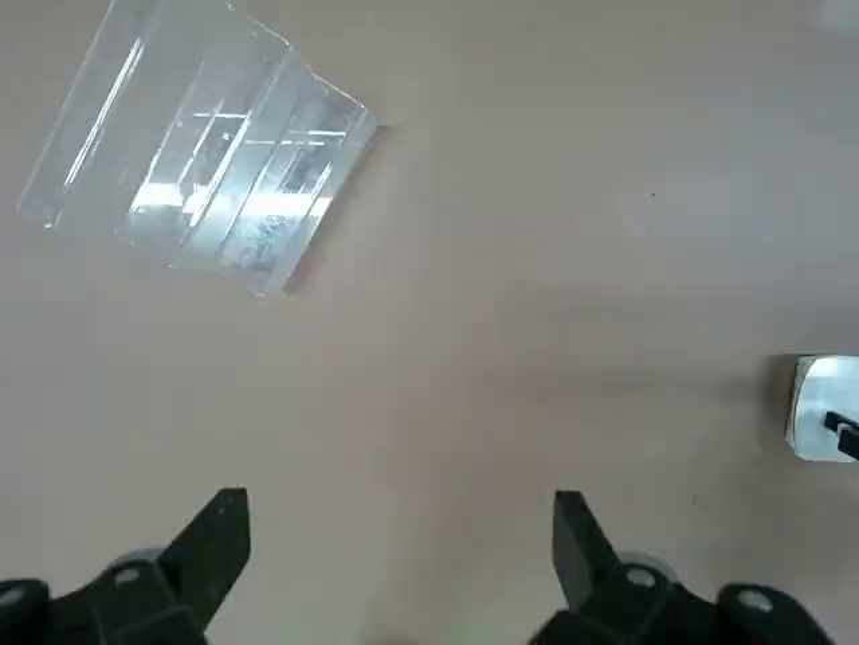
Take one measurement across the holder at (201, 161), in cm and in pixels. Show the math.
Real size ≈ 30.6 cm
Edge pixels: (73, 85), (329, 208)
Size in pixels = √((329 − 73)² + (208 − 85)²) = 284 px
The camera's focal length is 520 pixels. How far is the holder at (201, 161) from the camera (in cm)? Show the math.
Distance = focal length × real size ÷ size in pixels = 520 × 30.6 ÷ 284 = 56.0 cm
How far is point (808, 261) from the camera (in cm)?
62.1
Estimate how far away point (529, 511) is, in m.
0.678
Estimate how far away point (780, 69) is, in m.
0.588
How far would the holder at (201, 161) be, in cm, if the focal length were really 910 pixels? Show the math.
Distance = focal length × real size ÷ size in pixels = 910 × 30.6 ÷ 284 = 98.0 cm
